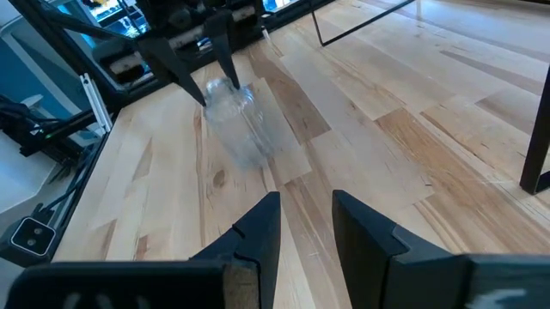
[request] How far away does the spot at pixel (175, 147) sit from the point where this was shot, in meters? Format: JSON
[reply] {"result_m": 0.459}
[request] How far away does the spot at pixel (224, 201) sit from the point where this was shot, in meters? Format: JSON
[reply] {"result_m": 0.322}
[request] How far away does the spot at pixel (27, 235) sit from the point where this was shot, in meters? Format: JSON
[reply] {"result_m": 0.352}
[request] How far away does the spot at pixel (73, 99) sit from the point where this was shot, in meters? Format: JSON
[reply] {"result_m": 1.614}
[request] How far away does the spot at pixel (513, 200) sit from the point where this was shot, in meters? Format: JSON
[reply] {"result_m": 0.204}
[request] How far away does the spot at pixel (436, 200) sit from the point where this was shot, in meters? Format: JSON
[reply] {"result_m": 0.227}
